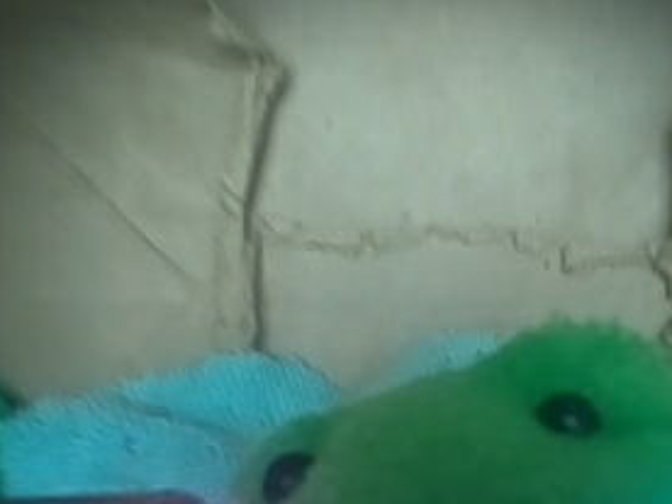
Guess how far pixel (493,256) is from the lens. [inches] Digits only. 7.4
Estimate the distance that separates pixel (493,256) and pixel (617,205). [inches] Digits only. 1.3
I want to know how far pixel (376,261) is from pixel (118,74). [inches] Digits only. 2.9
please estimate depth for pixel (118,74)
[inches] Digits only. 7.6
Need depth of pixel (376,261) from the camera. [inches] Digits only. 7.4
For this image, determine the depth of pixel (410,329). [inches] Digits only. 7.4
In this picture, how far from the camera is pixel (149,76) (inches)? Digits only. 7.6
